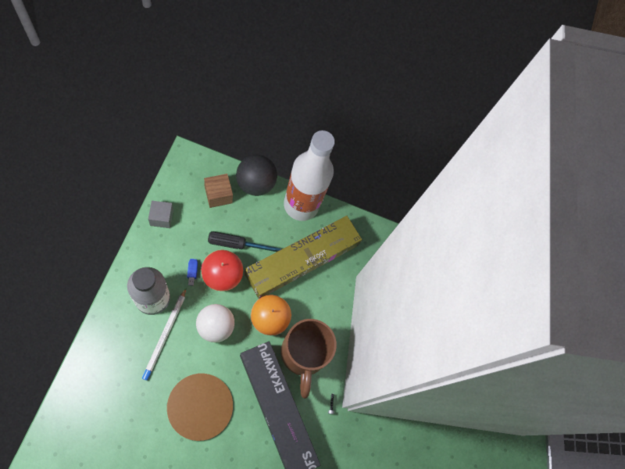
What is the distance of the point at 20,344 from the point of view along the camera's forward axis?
1.72 m

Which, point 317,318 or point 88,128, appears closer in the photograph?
point 317,318

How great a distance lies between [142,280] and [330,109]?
1.35 metres

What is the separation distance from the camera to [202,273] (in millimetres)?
946

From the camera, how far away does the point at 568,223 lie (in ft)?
1.24

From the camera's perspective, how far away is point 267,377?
913 mm

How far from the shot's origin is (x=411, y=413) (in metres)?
0.84

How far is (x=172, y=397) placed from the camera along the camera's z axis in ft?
3.01

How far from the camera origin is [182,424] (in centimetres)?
90.8

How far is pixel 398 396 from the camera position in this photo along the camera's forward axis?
680 millimetres

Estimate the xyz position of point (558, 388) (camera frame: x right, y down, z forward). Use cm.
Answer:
(18.7, 11.7, 47.7)

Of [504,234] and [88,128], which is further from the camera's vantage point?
[88,128]

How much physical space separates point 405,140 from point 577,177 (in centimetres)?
172.3

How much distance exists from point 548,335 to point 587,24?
2.34 metres

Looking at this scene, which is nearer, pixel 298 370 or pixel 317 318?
pixel 298 370

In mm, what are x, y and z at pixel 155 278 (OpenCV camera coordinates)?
(-215, 60, 856)

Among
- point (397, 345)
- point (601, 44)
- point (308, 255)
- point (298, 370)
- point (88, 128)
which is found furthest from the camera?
point (88, 128)

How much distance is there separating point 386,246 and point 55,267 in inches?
50.28

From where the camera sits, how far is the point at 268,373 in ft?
3.00

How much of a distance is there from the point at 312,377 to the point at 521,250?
1.974ft

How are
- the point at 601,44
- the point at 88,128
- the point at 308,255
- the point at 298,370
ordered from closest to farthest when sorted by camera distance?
the point at 601,44 < the point at 298,370 < the point at 308,255 < the point at 88,128

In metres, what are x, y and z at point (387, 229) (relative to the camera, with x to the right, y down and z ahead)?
(0.127, -0.009, 1.053)

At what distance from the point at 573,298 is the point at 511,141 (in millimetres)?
142
